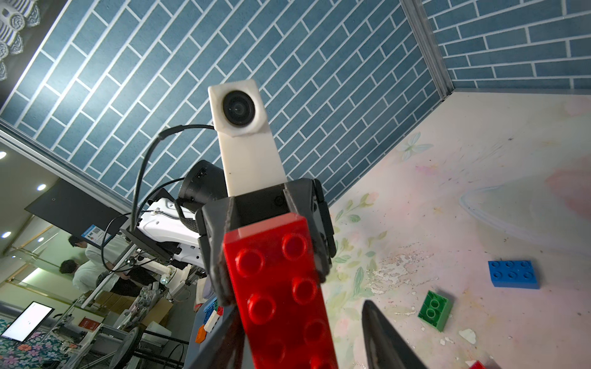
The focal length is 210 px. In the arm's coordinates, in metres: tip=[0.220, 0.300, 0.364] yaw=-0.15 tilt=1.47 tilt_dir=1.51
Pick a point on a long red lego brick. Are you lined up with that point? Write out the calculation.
Long red lego brick: at (278, 287)
Where the gripper would land, going straight down: below the image
Gap right in the image ≈ 0.012 m
Gap up in the image ≈ -0.008 m (measured in the arm's xy plane; from this camera angle, the point appears above the landing spot)
Image right, in the arm's axes = (cos(yaw), sin(yaw)) = (cos(-0.15), sin(-0.15)) = (0.989, -0.149)
Image up, in the arm's axes = (-sin(yaw), cos(yaw)) = (0.149, 0.989)
Move = gap right × image right + gap up × image up = 0.012 × (0.989, -0.149) + (-0.008) × (0.149, 0.989) = (0.011, -0.010) m
New position = tip + move = (0.220, 0.300) + (0.011, -0.010) = (0.231, 0.290) m
Distance to move = √(0.011² + (-0.010)²) = 0.015 m
Lined up (within 0.02 m)? 0.015 < 0.02, so yes
